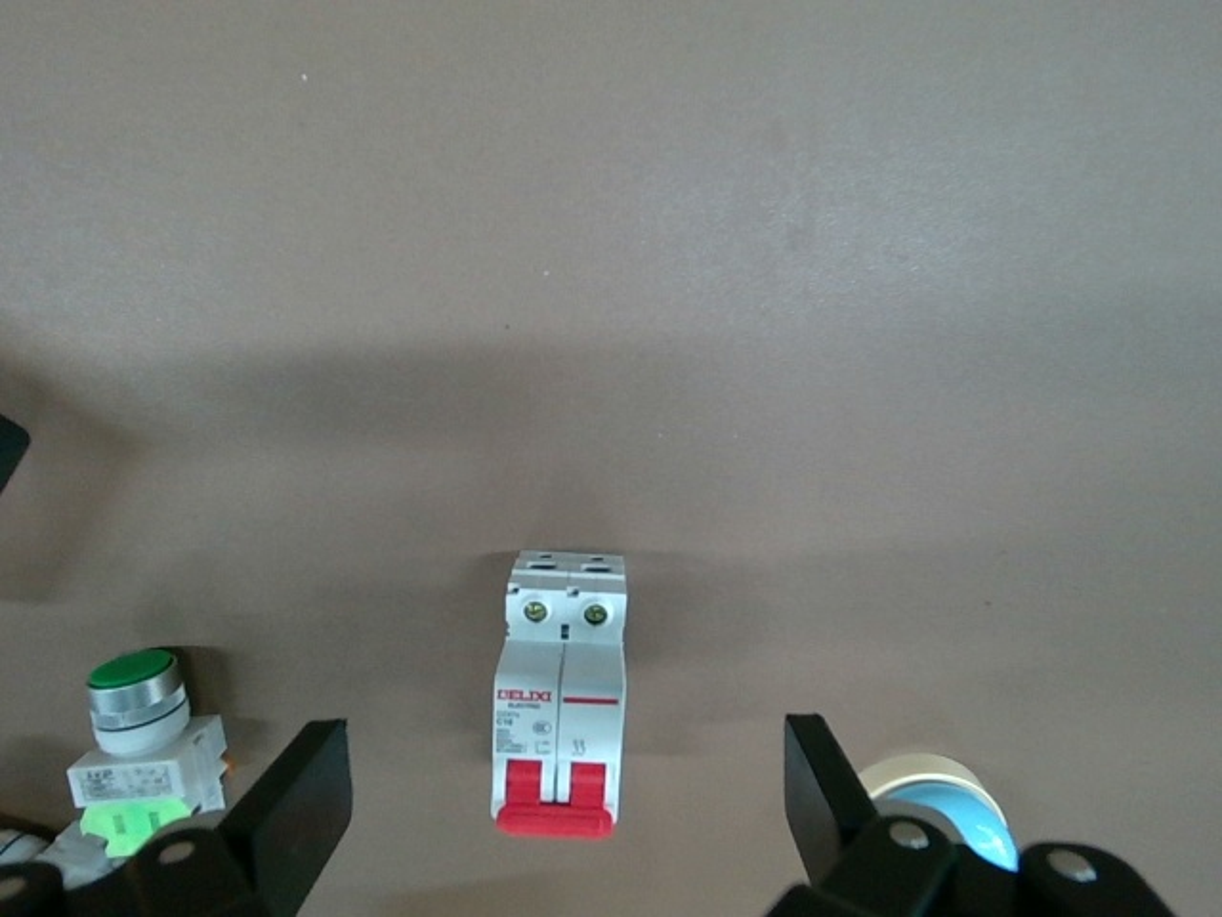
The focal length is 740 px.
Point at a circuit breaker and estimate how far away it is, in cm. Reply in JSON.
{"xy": [560, 719], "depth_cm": 20.1}
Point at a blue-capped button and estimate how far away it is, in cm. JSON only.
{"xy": [934, 803], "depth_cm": 25.6}
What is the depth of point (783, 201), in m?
0.236
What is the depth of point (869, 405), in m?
0.250
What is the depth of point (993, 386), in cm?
24.9
